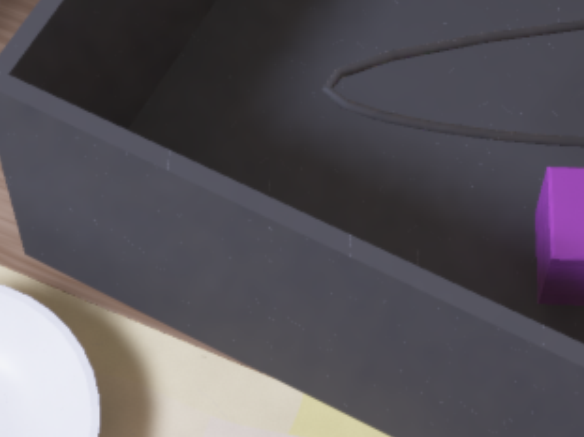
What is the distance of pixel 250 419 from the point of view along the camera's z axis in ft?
2.138

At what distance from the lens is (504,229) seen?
0.687 meters

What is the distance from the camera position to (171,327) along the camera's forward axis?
66.9 centimetres

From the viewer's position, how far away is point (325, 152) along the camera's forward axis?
27.70 inches

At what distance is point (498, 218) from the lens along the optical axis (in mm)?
689

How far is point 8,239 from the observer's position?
0.687 meters
